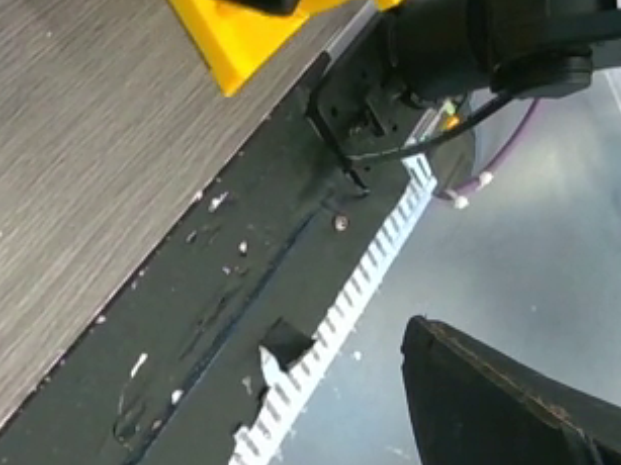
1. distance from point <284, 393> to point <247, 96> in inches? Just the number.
6.4
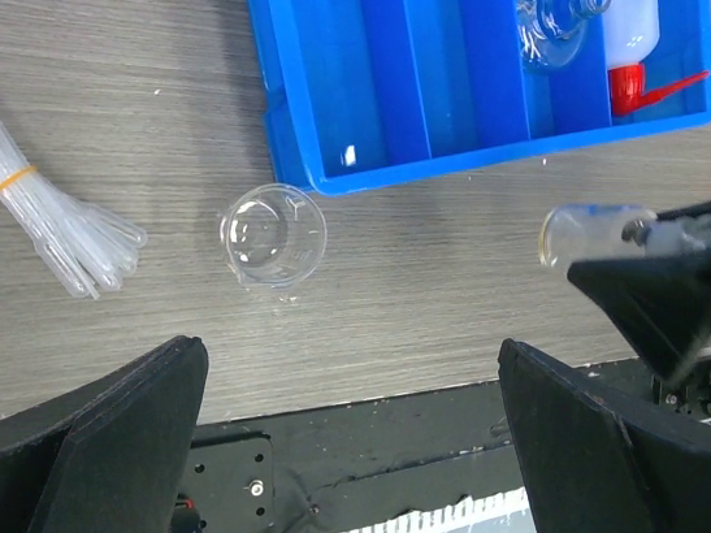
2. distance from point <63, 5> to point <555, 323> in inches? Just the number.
17.2
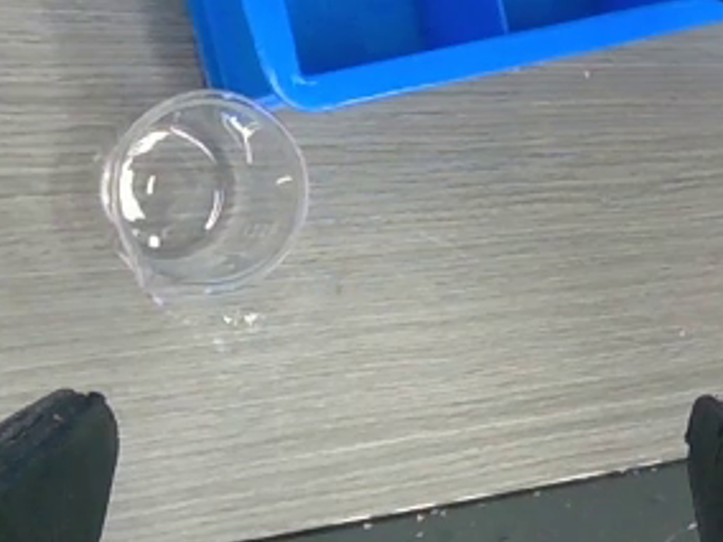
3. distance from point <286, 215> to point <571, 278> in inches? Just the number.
5.1
